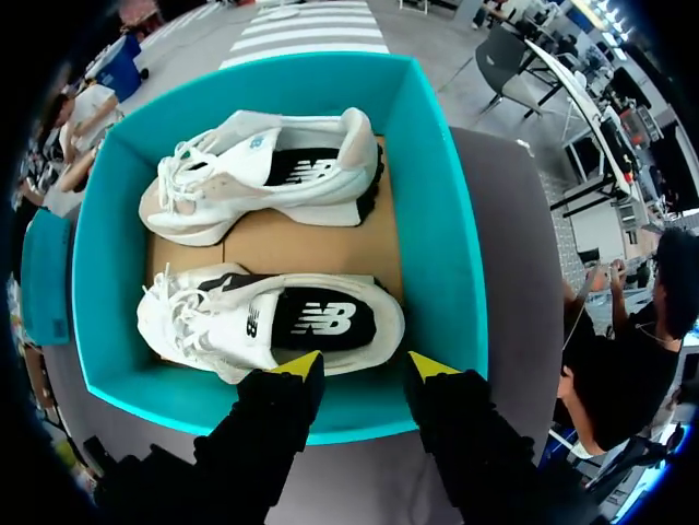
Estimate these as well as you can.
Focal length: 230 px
Range to point (369, 289)?
151 millimetres
Looking at this photo, what's the depth of point (267, 304)?
139 millimetres
Where along the depth axis is point (334, 462), counting from the camera?
224 millimetres
What distance is point (238, 263) from the camera at?
236 millimetres
What's nearer the camera in this picture, point (514, 404) or point (216, 280)?
point (216, 280)
What distance is point (461, 329) from the camera at?
143 millimetres
Say how far point (267, 304) is from point (461, 329).
130 millimetres
